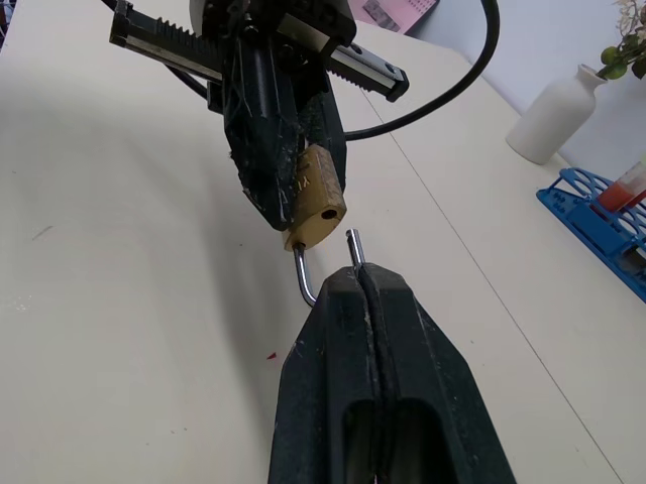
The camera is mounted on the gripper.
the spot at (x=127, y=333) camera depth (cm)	20.9
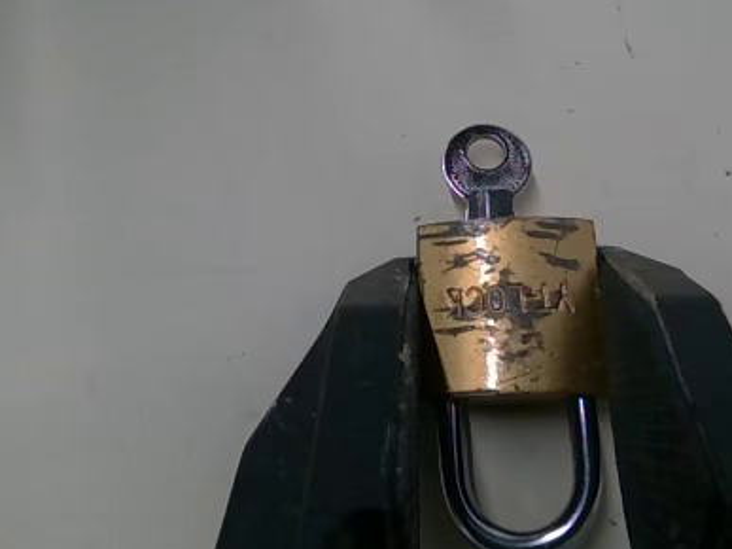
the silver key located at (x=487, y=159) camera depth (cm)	11.2
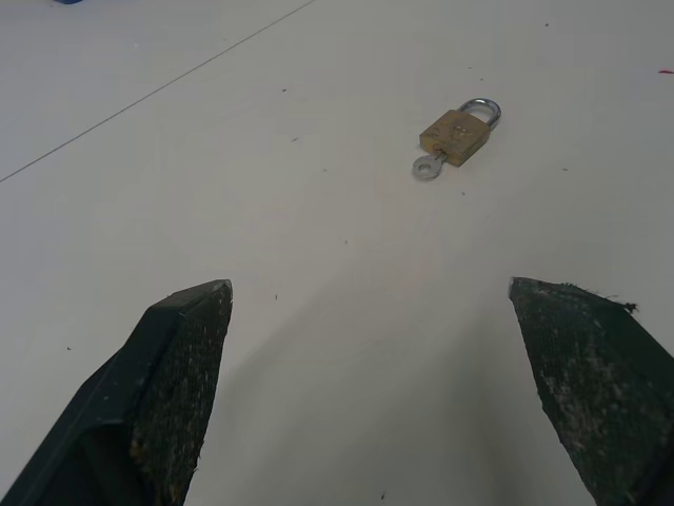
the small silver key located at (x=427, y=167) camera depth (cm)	19.9
